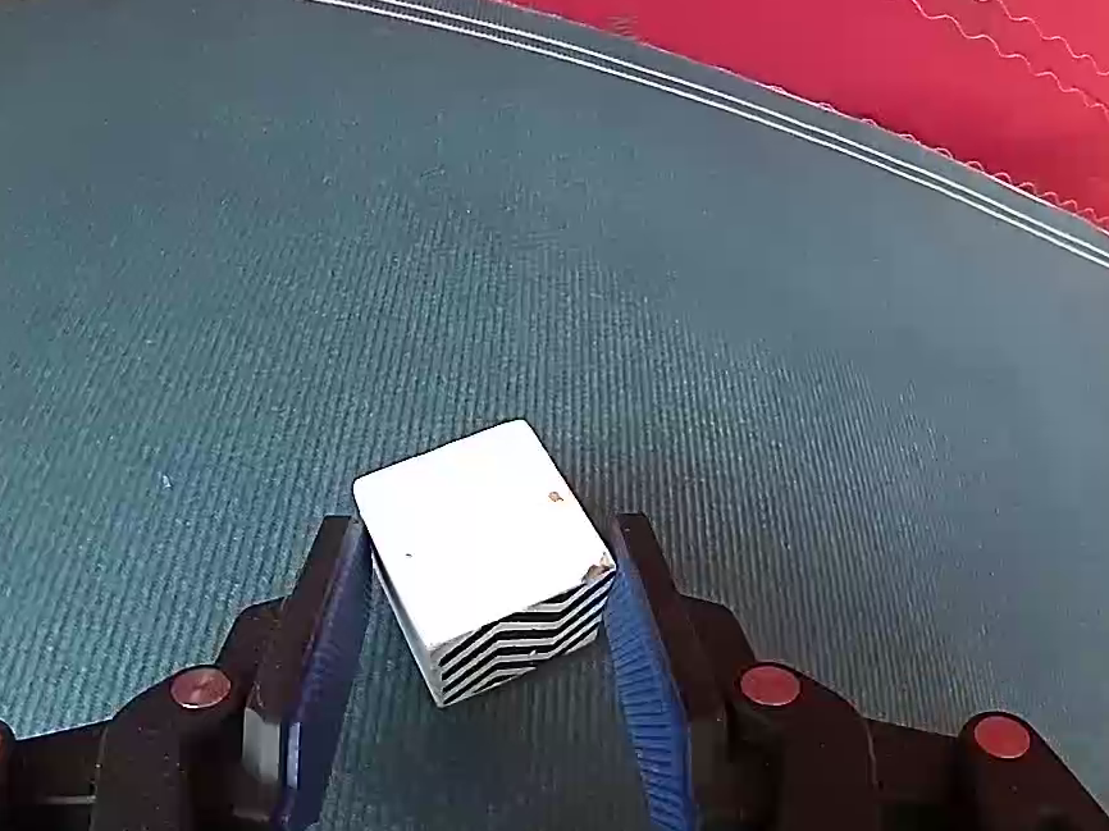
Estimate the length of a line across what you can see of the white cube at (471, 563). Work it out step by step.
Real size ≈ 3.1 cm
Edges: (388, 600), (585, 513)
Apparent size = sqrt((585 - 388)^2 + (600 - 513)^2) = 215 px
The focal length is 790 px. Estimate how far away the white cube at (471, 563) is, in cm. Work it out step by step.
Distance from the camera = focal length * real size / apparent size = 790 * 3.1 / 215 = 11.4 cm
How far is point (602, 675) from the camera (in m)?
0.138
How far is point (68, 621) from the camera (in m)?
0.117
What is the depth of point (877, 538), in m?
0.181
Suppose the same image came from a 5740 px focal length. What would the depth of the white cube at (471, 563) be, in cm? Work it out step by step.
Distance from the camera = focal length * real size / apparent size = 5740 * 3.1 / 215 = 82.8 cm
